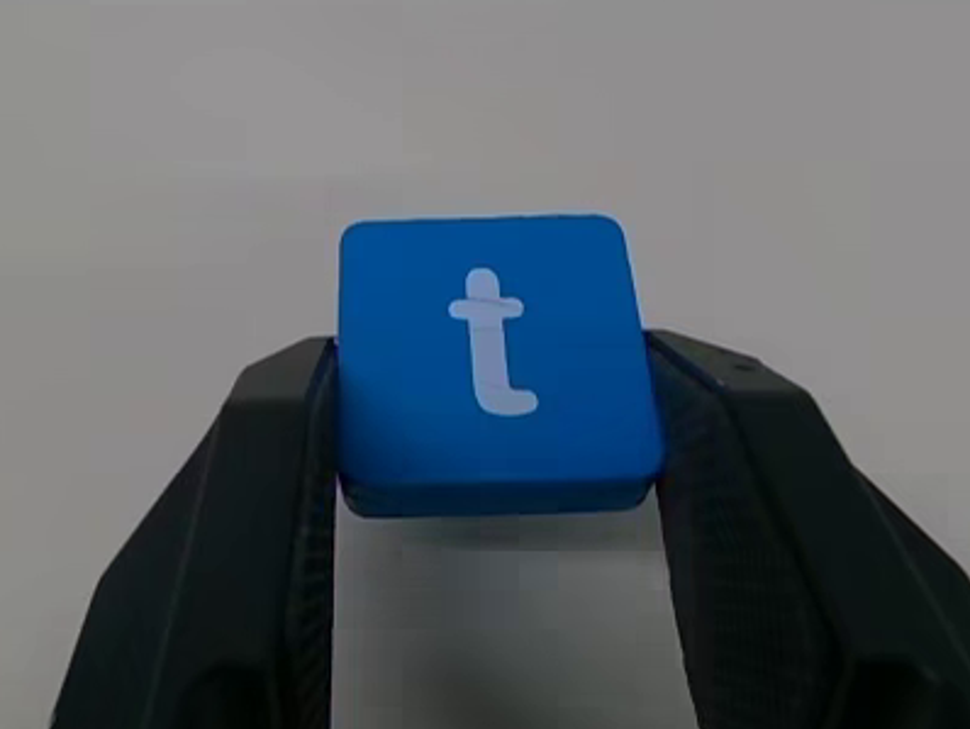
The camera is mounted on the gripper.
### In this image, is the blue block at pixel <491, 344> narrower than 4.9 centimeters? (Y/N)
Y

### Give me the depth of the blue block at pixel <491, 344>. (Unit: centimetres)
9.4 centimeters

